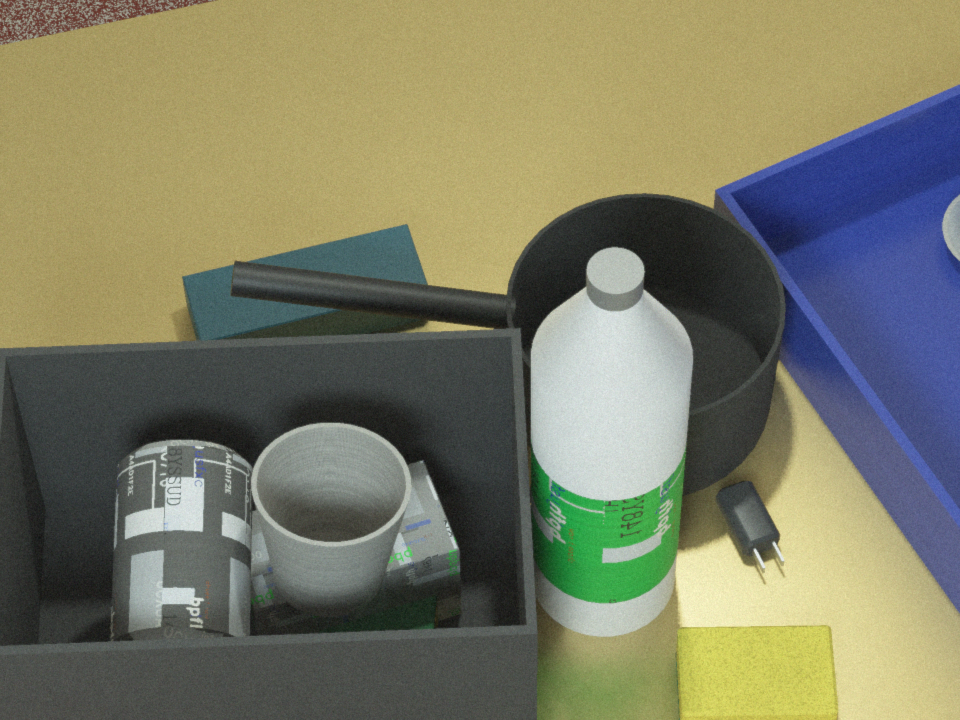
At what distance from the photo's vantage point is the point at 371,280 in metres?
1.76

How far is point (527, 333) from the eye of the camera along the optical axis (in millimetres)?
1856

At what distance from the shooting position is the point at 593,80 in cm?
199.4

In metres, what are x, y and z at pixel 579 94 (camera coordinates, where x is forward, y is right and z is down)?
(1.987, 0.068, -0.181)

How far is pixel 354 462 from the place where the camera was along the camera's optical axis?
5.439 ft

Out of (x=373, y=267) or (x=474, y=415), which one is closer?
(x=474, y=415)

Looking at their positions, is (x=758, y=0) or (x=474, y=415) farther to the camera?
(x=758, y=0)

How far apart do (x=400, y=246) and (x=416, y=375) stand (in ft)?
0.65

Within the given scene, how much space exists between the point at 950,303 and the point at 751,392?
7.94 inches

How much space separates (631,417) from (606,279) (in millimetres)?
85

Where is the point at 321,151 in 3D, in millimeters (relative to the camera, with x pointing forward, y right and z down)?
(1962, -107, -140)

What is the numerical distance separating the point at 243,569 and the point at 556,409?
210mm

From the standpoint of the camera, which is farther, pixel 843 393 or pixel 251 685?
pixel 843 393

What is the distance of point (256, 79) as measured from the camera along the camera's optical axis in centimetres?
199.8

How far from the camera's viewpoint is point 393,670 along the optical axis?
5.193 ft

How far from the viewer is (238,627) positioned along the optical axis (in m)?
1.62

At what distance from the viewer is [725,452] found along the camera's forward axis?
5.850 feet
